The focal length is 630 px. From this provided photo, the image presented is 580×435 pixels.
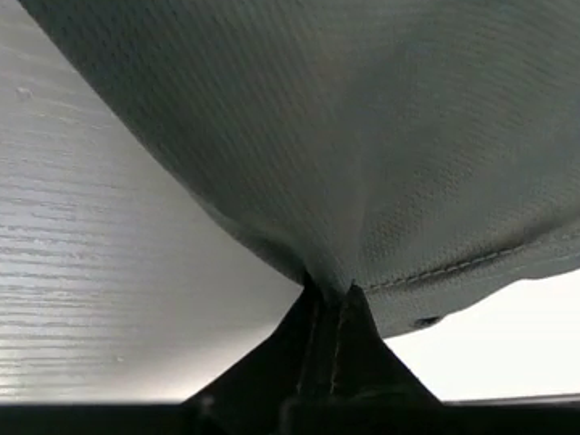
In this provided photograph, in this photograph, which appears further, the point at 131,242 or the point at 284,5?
the point at 131,242

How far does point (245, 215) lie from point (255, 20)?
0.126ft

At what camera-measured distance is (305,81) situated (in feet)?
0.332

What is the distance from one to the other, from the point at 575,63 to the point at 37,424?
0.354 feet

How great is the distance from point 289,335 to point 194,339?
52mm

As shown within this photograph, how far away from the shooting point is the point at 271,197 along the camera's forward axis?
4.59 inches

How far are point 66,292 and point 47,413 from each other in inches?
3.84

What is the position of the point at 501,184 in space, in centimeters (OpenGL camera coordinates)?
(4.5, 0.7, -13.1)

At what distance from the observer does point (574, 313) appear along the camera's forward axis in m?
0.199

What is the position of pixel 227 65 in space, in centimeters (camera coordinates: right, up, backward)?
(-0.9, 2.3, -9.6)

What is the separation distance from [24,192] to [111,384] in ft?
0.228

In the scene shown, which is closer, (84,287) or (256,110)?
(256,110)

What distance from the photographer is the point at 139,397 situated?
16.9 cm

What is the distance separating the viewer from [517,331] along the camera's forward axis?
0.649ft

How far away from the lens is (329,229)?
0.126m

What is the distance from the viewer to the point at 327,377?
3.48 inches

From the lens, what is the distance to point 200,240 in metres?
0.126

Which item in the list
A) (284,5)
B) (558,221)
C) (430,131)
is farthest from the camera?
(558,221)

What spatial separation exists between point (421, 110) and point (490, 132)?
17 millimetres

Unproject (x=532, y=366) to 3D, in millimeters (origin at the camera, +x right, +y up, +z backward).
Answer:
(90, -56, -226)

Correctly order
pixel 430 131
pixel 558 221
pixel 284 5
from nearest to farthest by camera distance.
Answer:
pixel 284 5
pixel 430 131
pixel 558 221

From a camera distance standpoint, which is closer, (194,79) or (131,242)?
(194,79)

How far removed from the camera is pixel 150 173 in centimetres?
11.0
